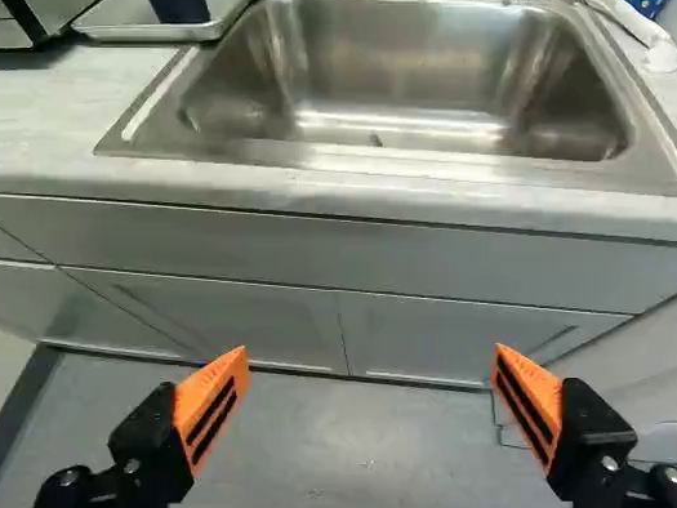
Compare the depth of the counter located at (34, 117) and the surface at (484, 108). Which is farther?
The surface at (484, 108)
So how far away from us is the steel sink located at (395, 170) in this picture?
31.0cm
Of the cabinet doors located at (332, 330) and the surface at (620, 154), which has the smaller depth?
The surface at (620, 154)
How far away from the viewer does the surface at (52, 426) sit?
96.4cm
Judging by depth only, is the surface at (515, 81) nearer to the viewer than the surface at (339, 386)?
Yes
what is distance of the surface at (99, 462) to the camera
89.9cm
